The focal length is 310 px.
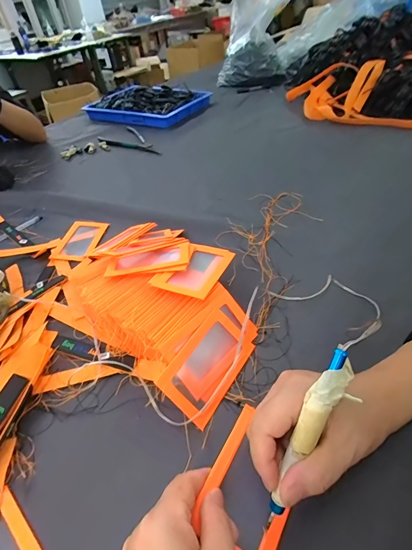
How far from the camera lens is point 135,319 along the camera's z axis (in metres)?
0.329

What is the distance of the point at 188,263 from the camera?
37.1 cm

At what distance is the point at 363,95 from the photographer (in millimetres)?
813

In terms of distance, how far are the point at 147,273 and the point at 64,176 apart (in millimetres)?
492

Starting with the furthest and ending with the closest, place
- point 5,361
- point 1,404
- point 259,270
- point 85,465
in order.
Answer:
1. point 259,270
2. point 5,361
3. point 1,404
4. point 85,465

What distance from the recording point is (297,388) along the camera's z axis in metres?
0.228

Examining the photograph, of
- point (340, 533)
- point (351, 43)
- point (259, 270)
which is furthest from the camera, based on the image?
point (351, 43)

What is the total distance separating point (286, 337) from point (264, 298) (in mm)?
61

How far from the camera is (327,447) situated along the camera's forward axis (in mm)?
212

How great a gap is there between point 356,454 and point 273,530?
0.276 ft

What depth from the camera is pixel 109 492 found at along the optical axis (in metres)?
0.267

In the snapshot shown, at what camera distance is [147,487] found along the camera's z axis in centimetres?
26.9

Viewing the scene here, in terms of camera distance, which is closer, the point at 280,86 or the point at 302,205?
the point at 302,205

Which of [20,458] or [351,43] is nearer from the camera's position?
[20,458]

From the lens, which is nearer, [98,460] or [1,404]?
[98,460]

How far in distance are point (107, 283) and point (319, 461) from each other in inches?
10.97

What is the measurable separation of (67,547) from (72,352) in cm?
18.0

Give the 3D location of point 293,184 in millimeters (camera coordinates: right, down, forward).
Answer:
(280, -288, 998)

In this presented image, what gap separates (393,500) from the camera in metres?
0.235

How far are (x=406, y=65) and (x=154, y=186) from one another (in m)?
0.722

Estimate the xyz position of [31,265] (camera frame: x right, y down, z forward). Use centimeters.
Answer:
(-27.8, -1.4, 50.0)

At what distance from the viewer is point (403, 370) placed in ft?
0.831

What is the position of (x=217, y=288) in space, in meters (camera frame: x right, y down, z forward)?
(0.013, 0.015, 0.356)
